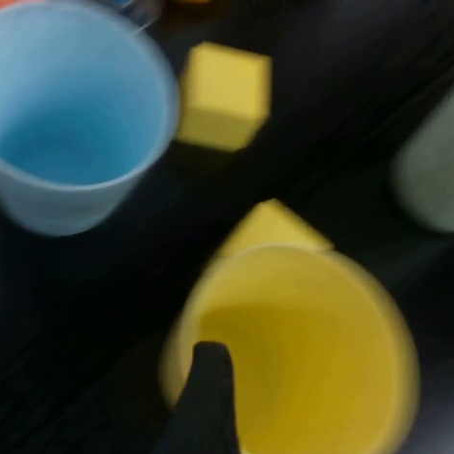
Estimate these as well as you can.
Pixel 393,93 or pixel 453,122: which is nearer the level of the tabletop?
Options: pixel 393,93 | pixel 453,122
pixel 393,93
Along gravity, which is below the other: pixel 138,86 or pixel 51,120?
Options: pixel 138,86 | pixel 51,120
pixel 51,120
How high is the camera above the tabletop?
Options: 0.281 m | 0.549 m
0.281 m
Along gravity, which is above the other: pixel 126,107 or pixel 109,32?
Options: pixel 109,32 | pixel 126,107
pixel 109,32
